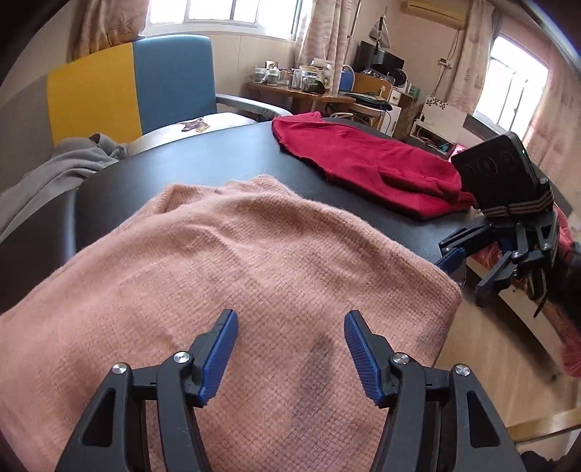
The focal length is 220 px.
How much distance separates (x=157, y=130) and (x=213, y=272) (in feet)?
2.630

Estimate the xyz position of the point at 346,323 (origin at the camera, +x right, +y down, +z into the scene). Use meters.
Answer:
(0.031, 0.038, 0.115)

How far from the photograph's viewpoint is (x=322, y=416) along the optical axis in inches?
3.85

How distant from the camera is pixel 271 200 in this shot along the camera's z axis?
191 millimetres

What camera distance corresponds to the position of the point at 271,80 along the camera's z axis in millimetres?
1074

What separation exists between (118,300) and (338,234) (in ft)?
0.582

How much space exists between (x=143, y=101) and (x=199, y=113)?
0.284 meters

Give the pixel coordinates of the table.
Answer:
(218, 156)

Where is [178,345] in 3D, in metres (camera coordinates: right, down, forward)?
(-0.065, 0.053, 0.111)

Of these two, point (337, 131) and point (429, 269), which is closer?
point (429, 269)

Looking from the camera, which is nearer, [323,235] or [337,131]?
[323,235]

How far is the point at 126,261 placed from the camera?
0.483 feet

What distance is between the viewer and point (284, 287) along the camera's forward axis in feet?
0.483

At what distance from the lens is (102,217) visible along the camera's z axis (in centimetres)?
22.2

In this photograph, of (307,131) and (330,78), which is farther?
(330,78)

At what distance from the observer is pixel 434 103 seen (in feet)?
5.957

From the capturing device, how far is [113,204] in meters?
0.241

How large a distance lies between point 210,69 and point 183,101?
0.697 feet
